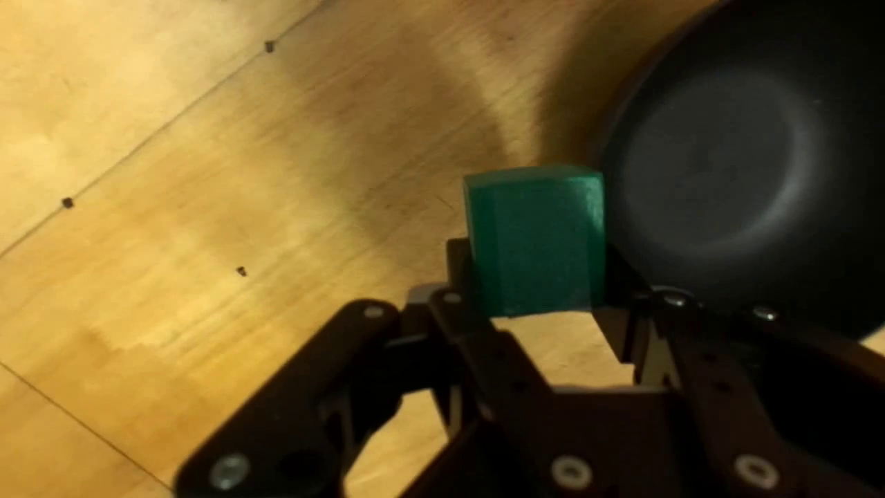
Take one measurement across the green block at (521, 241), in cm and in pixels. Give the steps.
Real size ≈ 3.8 cm
Endpoints: (471, 246), (605, 235)
Size in the image = √((605 - 471)² + (246 - 235)²) = 134 px
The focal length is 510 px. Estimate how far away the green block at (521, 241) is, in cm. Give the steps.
Distance = focal length · real size / size in the image = 510 · 3.8 / 134 = 14.5 cm
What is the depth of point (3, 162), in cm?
23.9
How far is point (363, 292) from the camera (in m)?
0.270
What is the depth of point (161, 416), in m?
0.290
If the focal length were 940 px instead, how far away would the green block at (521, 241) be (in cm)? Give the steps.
Distance = focal length · real size / size in the image = 940 · 3.8 / 134 = 26.7 cm
